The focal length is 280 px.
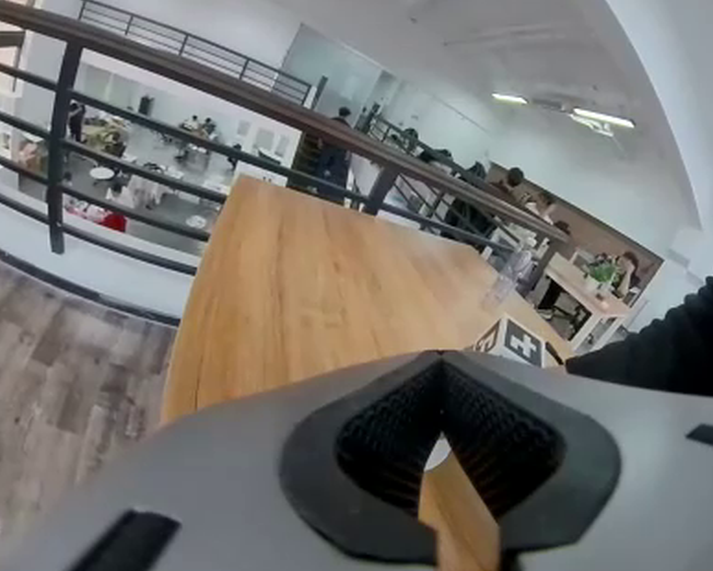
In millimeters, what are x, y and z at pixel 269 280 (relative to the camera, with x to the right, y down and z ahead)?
(-158, -6, 534)

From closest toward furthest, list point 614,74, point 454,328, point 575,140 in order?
point 454,328
point 614,74
point 575,140

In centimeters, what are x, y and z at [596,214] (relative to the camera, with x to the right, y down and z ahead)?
(380.9, -100.2, 330.9)

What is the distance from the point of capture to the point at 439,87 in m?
4.776

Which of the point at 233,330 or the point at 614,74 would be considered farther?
the point at 614,74

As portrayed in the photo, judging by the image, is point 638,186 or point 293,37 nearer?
point 638,186

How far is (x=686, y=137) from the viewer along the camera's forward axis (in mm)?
906

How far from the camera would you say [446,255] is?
0.954 metres

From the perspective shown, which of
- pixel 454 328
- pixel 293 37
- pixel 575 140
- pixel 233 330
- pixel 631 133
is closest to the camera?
pixel 233 330

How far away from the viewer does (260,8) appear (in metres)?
3.719

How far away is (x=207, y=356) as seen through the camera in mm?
386

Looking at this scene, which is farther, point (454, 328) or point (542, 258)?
point (542, 258)

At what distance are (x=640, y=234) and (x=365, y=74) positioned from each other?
624.9cm

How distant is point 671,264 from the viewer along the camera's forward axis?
225.2 cm

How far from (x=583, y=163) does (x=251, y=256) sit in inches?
208.77

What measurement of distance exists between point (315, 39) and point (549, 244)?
611.7 cm

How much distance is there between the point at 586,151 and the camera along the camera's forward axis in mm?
3321

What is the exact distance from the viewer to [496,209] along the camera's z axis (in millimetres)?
1075

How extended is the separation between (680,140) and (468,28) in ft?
13.407

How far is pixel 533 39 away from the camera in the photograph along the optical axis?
2.292m

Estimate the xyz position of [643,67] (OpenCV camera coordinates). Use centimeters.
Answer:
(137.0, -104.7, 61.3)

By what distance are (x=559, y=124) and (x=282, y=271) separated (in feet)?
19.024

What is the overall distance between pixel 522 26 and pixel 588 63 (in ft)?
3.543
